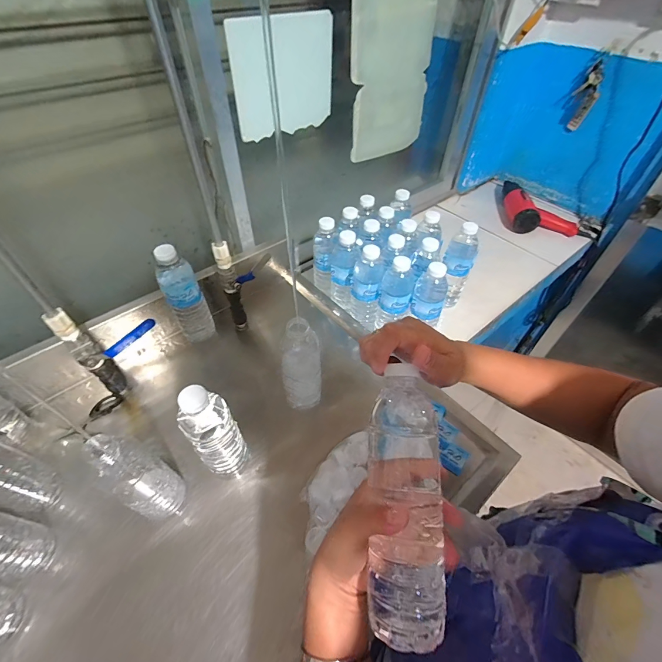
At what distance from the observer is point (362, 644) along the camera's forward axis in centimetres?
27.9

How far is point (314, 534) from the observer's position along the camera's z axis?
0.469m

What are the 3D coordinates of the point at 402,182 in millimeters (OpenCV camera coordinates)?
(252, -521, 1185)

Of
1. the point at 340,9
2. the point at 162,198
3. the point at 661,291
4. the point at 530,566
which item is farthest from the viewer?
the point at 661,291

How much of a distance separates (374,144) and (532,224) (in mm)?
514

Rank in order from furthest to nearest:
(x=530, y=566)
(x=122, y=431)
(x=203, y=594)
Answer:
1. (x=122, y=431)
2. (x=203, y=594)
3. (x=530, y=566)

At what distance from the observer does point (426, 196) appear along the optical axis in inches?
44.26

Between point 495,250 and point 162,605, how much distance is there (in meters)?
1.054

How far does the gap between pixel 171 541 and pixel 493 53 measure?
1244 mm

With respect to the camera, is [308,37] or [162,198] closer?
[308,37]

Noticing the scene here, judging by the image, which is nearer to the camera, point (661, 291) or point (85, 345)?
point (85, 345)

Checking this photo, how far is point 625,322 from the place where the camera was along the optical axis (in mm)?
1808

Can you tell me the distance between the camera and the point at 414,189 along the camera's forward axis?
47.33 inches

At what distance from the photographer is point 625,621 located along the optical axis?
19.5 centimetres

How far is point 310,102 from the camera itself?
0.656m

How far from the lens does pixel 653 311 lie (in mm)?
1735

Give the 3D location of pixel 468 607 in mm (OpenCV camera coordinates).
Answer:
(106, 213, 261)

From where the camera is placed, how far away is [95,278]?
62.9 centimetres

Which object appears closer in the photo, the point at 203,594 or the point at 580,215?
the point at 203,594

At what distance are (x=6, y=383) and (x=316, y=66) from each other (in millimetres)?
757

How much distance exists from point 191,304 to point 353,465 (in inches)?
15.20

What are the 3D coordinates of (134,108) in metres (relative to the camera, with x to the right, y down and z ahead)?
(-0.402, -0.455, 0.691)

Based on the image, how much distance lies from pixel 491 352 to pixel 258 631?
1.446ft
